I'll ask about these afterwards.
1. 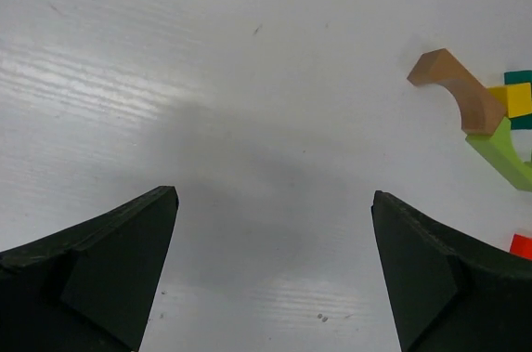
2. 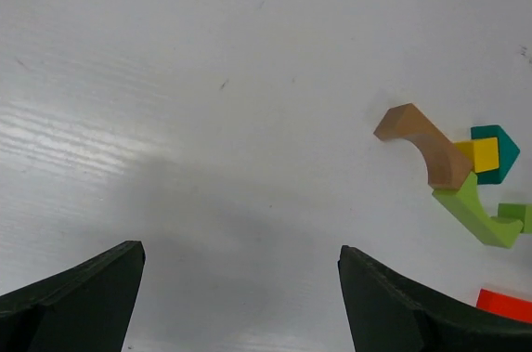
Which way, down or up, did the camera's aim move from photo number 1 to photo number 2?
up

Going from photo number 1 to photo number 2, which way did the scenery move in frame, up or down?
down

